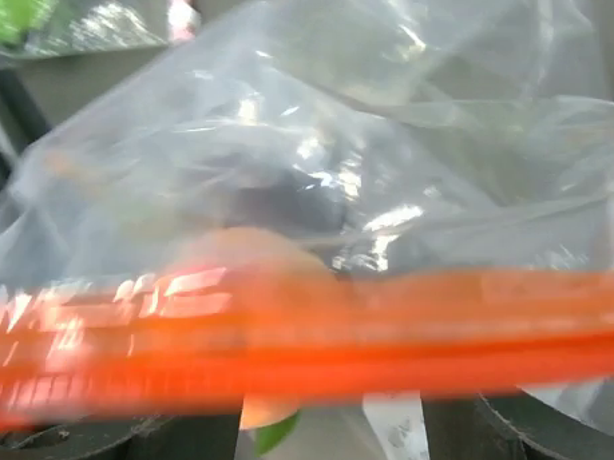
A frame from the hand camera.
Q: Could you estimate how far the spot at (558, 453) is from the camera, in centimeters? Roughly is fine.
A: 6 centimeters or so.
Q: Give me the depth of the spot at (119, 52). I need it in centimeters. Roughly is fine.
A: I'd say 38 centimeters.
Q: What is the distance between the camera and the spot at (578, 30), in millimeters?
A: Its depth is about 201 millimeters.
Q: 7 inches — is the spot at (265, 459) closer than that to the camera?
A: No
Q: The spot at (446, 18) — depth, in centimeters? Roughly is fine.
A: Its depth is about 23 centimeters.
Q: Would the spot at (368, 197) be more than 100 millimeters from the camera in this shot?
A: Yes
